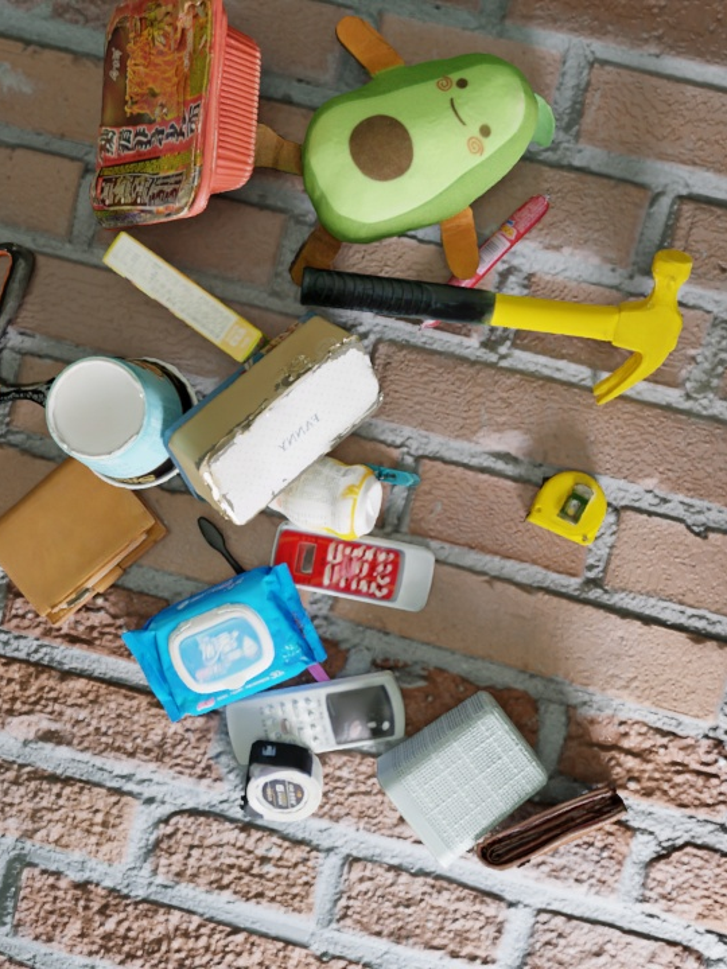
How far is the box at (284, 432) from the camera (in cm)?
97.4
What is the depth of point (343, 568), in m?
1.027
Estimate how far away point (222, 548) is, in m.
1.044
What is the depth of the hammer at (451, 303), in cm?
97.8
